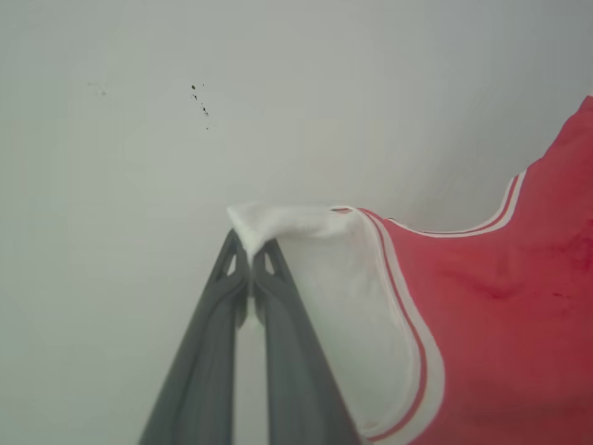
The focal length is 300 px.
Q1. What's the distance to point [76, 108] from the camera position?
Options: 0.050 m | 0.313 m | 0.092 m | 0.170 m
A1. 0.313 m

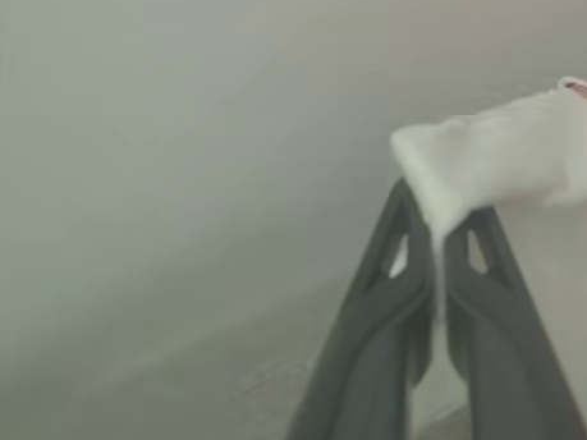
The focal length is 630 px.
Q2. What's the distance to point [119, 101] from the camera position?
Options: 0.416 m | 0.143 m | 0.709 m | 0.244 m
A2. 0.416 m

